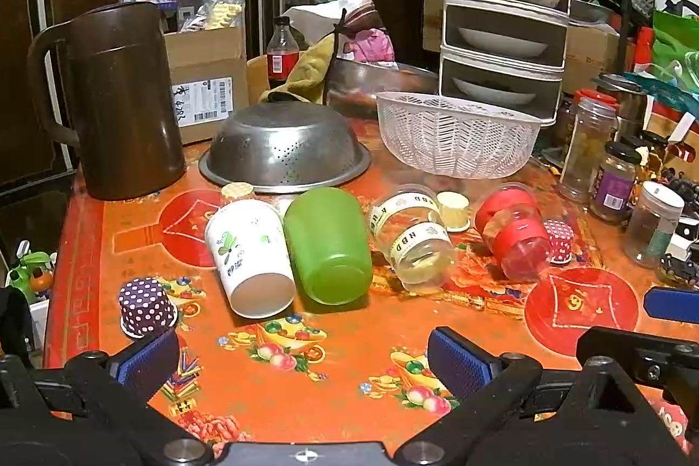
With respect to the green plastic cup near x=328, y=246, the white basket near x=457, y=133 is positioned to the right in the frame.
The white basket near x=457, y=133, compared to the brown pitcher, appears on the right side in the image.
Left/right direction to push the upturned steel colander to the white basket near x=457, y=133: right.
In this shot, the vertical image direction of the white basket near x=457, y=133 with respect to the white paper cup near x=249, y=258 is up.
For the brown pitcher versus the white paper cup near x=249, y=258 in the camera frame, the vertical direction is up.
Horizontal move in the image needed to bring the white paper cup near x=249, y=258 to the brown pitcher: left.
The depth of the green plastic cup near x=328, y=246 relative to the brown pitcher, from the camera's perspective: closer.
